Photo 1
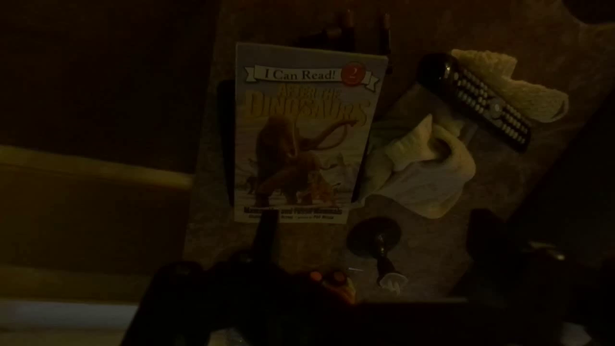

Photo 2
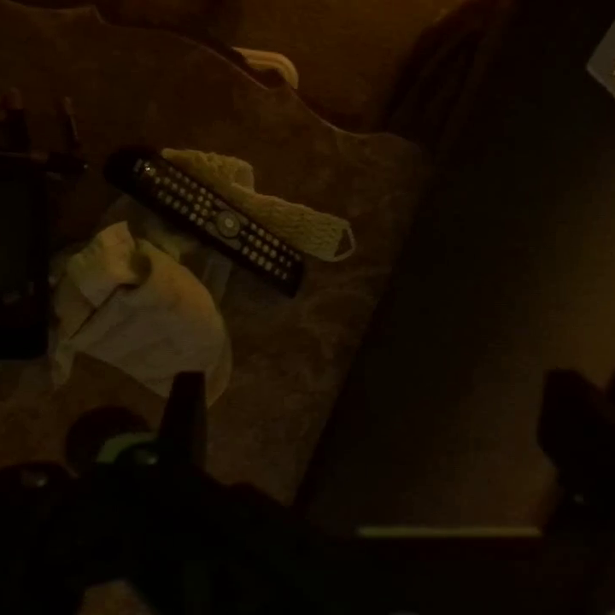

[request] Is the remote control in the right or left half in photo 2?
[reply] left
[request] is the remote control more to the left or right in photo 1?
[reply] right
